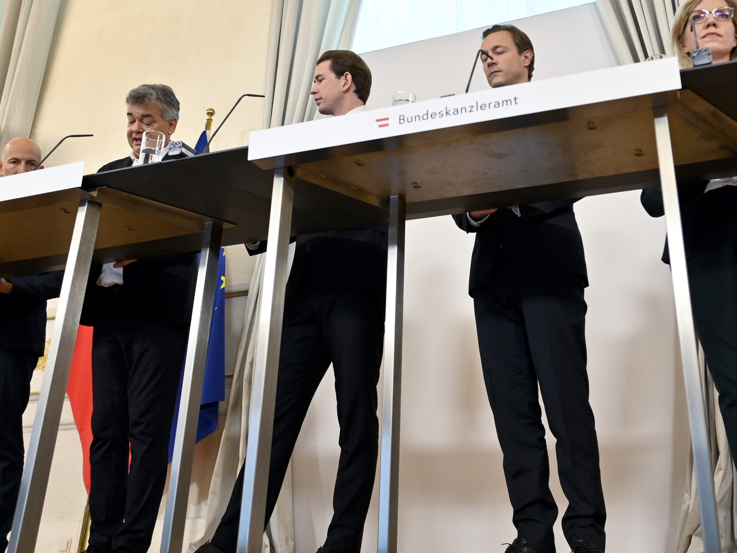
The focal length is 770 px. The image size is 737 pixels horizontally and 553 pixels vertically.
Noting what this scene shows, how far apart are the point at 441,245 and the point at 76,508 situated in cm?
181

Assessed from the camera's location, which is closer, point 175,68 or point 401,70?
point 401,70

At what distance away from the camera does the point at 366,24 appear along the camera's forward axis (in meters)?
3.36

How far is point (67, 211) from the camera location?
68.4 inches

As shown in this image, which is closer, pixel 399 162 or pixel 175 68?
pixel 399 162

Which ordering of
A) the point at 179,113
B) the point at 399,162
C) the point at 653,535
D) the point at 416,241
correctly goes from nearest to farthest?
the point at 399,162 → the point at 653,535 → the point at 416,241 → the point at 179,113

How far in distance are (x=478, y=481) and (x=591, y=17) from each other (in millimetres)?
1704

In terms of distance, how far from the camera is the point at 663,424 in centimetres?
230

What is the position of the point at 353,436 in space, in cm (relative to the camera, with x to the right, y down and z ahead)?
(-3, 35, 170)

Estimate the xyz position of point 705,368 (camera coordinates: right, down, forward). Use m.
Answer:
(0.97, 0.27, 2.20)

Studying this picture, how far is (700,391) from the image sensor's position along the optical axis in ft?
3.49

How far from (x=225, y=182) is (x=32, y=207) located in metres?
0.45

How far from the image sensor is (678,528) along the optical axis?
219 cm

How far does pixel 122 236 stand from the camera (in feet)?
6.23

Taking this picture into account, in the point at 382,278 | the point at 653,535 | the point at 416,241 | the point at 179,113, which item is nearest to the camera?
the point at 382,278

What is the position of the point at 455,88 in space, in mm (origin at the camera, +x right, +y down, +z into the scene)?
(332, -719, 2935)

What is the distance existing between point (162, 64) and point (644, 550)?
3.02 m

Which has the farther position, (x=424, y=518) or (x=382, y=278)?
(x=424, y=518)

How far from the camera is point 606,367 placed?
7.95ft

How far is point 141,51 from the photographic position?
3.90 metres

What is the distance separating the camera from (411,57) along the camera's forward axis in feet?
10.1

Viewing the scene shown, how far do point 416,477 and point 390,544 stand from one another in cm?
110

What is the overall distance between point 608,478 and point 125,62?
303 centimetres
